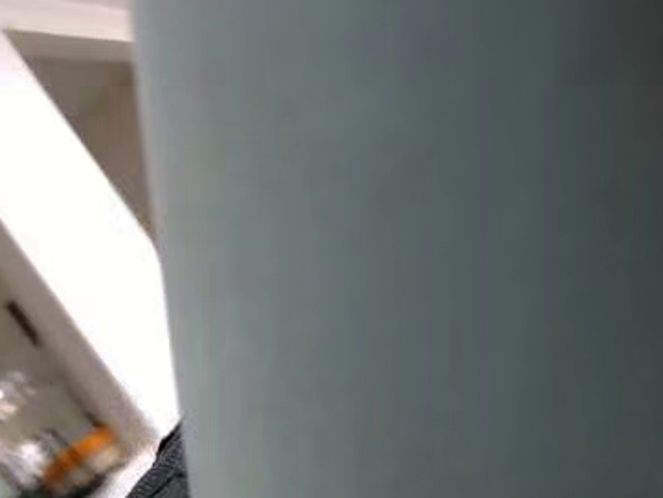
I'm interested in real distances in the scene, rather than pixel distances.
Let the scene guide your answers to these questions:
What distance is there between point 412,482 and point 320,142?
2.4 cm

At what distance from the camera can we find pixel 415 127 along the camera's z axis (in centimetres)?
4.5

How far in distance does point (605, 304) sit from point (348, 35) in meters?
0.02

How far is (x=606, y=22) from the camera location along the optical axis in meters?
0.04

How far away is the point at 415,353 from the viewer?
4.9 cm

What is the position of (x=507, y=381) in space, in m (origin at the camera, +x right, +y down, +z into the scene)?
(0.012, 0.009, 0.048)

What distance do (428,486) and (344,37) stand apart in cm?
3.0

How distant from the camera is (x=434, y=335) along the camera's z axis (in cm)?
4.8

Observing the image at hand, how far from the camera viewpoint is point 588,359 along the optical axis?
0.154 feet

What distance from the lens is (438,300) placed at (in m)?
0.05

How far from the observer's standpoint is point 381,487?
0.05m

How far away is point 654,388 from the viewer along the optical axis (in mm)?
47

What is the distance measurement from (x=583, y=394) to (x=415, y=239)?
0.01 m

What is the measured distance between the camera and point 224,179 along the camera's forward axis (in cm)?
5.2

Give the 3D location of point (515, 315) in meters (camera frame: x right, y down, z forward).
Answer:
(0.012, 0.004, 0.047)

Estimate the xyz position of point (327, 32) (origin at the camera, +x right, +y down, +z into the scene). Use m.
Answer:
(0.000, -0.013, 0.045)
